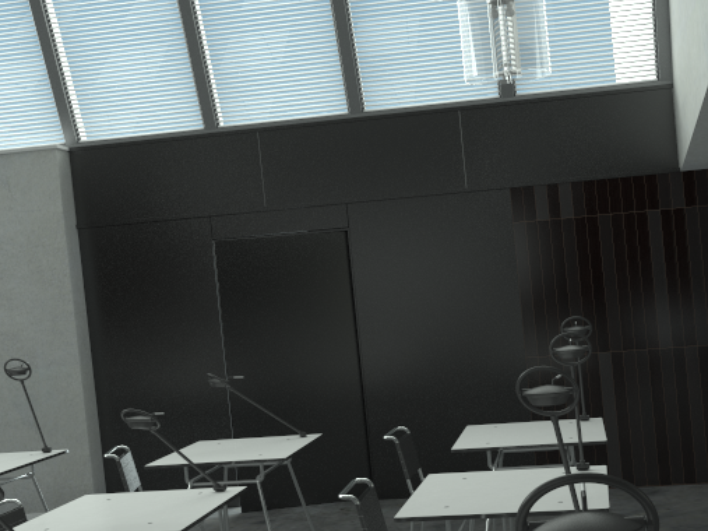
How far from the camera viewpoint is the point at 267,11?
317 inches

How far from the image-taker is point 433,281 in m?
8.11

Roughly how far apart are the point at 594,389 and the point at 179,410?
278 centimetres

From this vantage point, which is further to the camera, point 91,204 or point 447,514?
point 91,204

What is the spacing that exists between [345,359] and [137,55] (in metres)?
2.45

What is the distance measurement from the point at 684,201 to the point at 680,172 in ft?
0.61

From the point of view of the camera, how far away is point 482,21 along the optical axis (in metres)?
5.13

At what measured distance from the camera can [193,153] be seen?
27.5ft

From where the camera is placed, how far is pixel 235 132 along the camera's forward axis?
328 inches

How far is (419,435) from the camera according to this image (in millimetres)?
8131

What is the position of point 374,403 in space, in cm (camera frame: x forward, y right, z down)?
(817, 14, 91)

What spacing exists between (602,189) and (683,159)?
55 cm

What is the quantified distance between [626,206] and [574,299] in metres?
0.67

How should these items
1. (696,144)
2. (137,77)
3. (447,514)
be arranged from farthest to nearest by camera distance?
(137,77)
(696,144)
(447,514)

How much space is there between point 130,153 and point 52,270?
3.12 ft

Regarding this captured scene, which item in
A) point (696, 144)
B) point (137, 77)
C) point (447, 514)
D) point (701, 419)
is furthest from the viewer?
point (137, 77)

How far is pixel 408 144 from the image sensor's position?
26.7 feet

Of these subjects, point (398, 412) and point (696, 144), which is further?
point (398, 412)

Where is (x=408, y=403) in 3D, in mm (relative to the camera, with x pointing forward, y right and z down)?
(8137, 359, 909)

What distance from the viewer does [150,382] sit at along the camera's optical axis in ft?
27.7

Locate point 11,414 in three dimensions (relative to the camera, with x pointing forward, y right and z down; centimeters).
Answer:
(839, -233, 101)

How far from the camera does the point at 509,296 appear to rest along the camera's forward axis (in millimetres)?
8021

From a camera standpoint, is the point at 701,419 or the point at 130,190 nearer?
the point at 701,419
